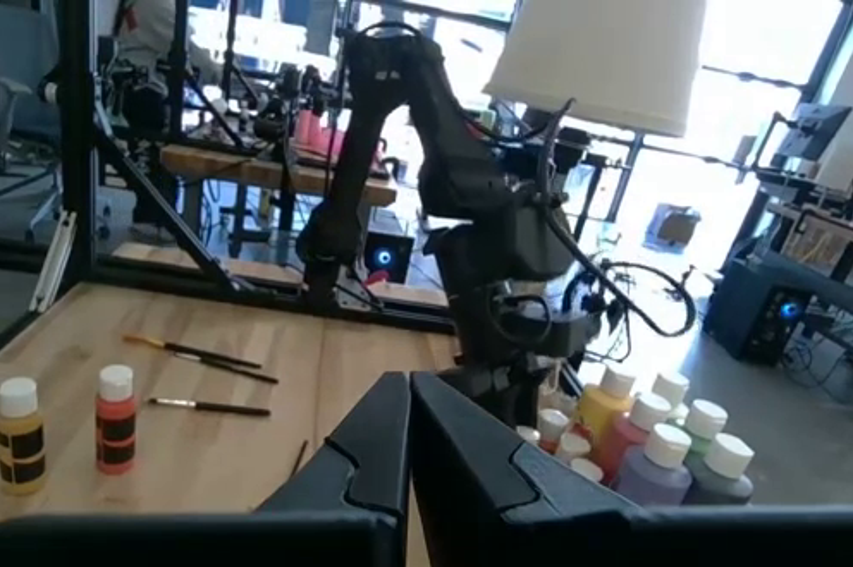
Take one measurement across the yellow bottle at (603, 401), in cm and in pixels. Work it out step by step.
True size ≈ 6.2 cm
Edges: (583, 424), (629, 373)
Size in the image = √((629 - 583)² + (424 - 373)²) = 69 px
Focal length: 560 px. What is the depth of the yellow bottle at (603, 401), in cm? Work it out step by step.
Distance = focal length × true size / size in the image = 560 × 6.2 / 69 = 50.3 cm
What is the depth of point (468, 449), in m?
0.073
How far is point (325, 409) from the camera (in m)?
0.650
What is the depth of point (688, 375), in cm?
293.1
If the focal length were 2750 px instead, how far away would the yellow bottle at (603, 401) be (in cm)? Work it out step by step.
Distance = focal length × true size / size in the image = 2750 × 6.2 / 69 = 247.1 cm
